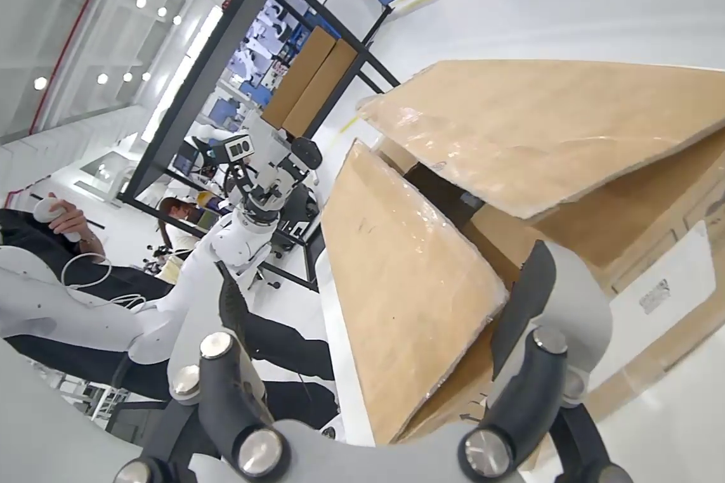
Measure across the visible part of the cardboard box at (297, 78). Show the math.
Real size ≈ 30.1 cm
Edges: (269, 123), (327, 33)
Size in pixels = √((327 − 269)² + (123 − 33)²) = 107 px
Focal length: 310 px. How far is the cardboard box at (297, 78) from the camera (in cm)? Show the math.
Distance from the camera = focal length × real size ÷ size in pixels = 310 × 30.1 ÷ 107 = 87.2 cm
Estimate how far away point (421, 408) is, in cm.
15.5
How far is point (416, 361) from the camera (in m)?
0.165
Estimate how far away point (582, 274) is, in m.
0.083
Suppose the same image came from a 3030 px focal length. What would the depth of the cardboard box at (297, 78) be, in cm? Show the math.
Distance from the camera = focal length × real size ÷ size in pixels = 3030 × 30.1 ÷ 107 = 852.4 cm
